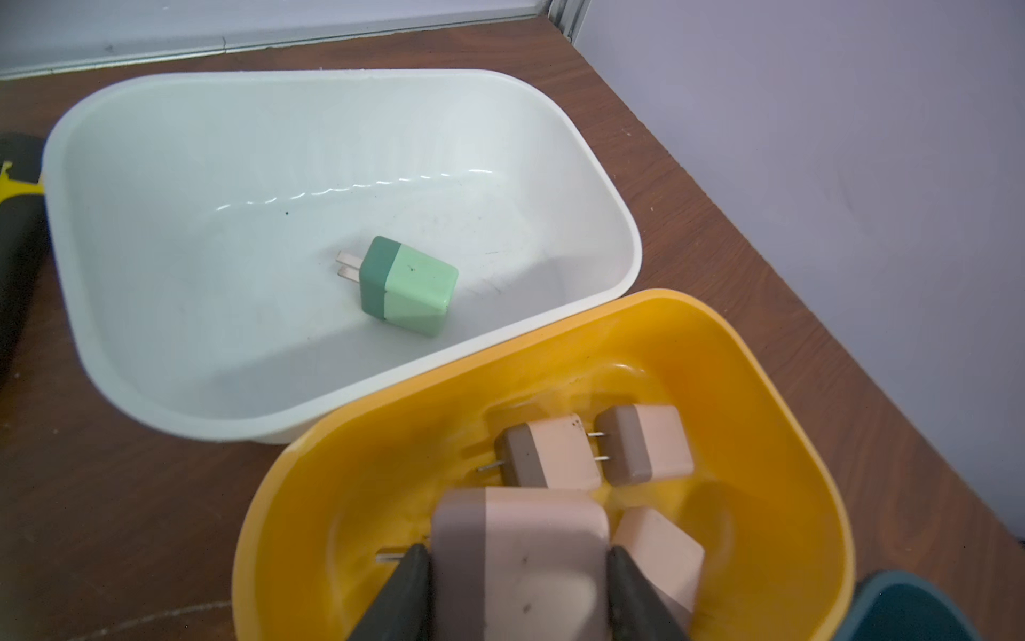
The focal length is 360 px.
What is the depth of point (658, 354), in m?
0.233
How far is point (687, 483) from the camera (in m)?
0.227
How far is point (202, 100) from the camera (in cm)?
16.4
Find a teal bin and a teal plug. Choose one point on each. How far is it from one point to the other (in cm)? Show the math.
Teal bin: pixel (902, 608), depth ≈ 18.3 cm
Teal plug: pixel (407, 283), depth ≈ 17.9 cm
Offset across the image ≈ 29.6 cm
Depth offset = 18.3 - 17.9 = 0.4 cm
Total distance = √(offset across the image² + depth offset²) = √(29.6² + 0.4²) = 29.6 cm
